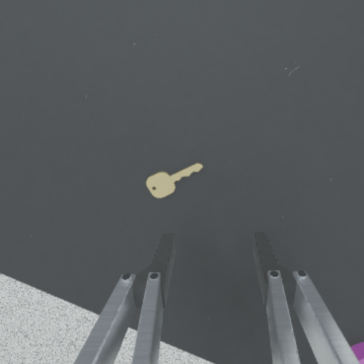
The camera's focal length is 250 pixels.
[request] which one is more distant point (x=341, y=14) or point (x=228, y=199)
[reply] point (x=228, y=199)
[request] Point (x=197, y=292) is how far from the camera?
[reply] 12.1 inches
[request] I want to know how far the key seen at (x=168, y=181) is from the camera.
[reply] 9.7 inches
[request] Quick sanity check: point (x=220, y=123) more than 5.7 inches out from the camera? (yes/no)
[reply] yes
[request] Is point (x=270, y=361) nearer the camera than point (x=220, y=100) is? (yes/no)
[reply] no
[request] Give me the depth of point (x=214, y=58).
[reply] 7.8 inches
